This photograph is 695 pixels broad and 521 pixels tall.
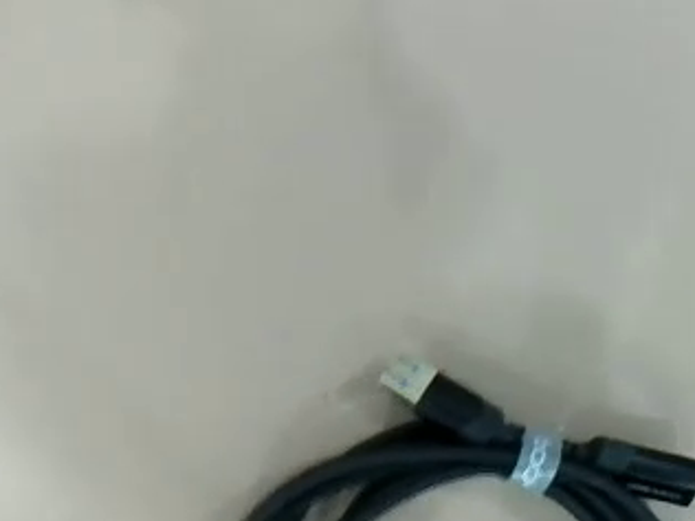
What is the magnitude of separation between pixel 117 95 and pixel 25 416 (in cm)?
10.4

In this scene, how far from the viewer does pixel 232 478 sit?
22.7 centimetres

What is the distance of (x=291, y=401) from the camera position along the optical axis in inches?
8.93

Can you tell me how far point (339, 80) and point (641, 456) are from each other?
0.14 m

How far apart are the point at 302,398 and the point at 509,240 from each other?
0.07 m

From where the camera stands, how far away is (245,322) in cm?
23.0

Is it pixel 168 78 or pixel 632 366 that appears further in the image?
pixel 168 78

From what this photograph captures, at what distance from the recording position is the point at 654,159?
0.22 metres

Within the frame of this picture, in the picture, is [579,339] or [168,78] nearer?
[579,339]

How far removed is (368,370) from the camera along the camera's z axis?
22.5cm

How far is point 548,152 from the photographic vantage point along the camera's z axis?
0.22m

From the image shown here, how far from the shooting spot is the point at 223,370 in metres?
0.23

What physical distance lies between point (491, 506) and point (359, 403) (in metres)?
0.05

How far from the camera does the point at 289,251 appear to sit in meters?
0.23

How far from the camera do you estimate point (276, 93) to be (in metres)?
0.23

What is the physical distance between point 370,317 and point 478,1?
0.10 meters

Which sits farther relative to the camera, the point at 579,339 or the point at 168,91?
the point at 168,91

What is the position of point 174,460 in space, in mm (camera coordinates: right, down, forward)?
(-53, 58, 230)

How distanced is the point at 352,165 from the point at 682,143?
9.7cm

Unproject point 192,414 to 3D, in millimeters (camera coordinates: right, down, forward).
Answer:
(-47, 44, 230)

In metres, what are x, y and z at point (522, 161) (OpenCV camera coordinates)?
(0.049, -0.029, 0.224)
